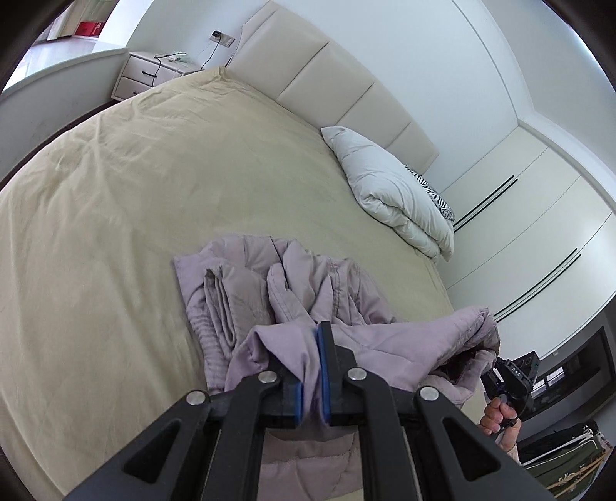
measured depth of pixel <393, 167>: 0.99 metres
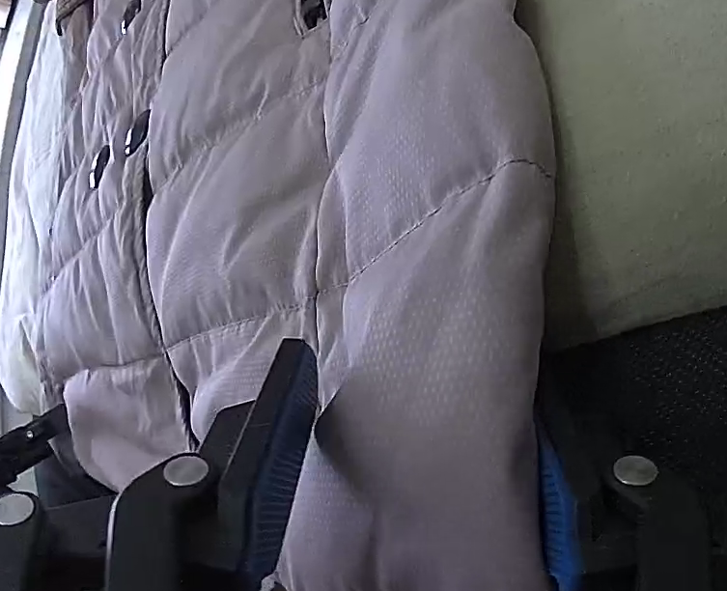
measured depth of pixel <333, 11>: 0.19 metres
